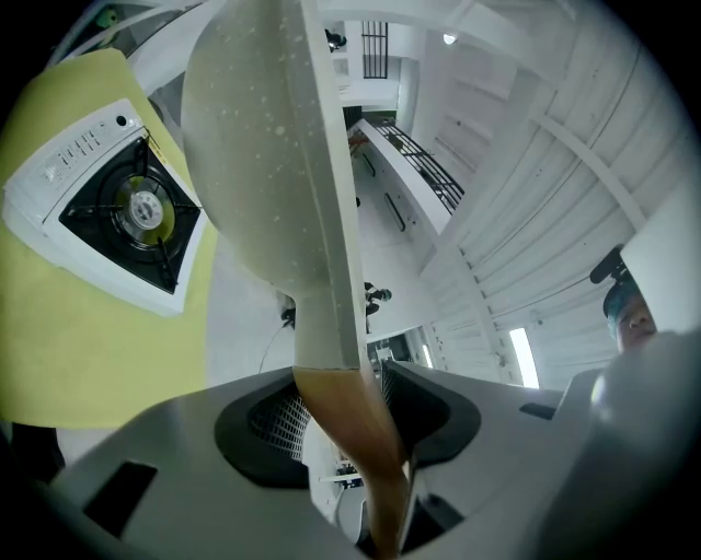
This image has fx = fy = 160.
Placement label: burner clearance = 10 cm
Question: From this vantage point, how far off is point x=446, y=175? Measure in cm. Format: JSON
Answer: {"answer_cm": 322}

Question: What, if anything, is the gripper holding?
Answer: The gripper is holding a pale utensil by its brown handle.

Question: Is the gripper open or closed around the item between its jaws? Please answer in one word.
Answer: Closed

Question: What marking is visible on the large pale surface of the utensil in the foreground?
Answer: Small light speckles

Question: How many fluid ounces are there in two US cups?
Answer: There are 16 US fluid ounces in two US cups.

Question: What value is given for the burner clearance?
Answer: The burner clearance is given as 10 cm.

